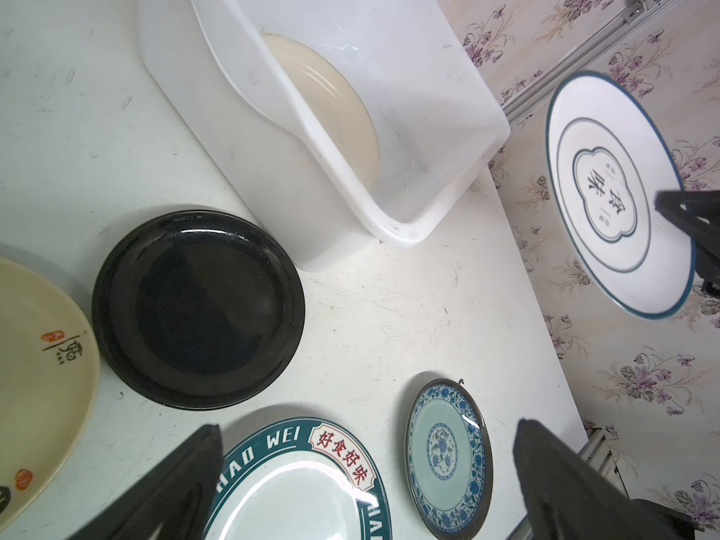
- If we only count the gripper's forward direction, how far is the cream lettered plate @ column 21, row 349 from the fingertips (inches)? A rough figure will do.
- I'd say 3 inches.
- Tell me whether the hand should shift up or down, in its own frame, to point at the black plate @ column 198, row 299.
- Shift down.
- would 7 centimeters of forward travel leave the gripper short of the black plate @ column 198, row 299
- Yes.
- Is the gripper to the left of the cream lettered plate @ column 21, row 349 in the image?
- No.
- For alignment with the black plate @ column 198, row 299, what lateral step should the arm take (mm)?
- It comes to 137 millimeters to the left.
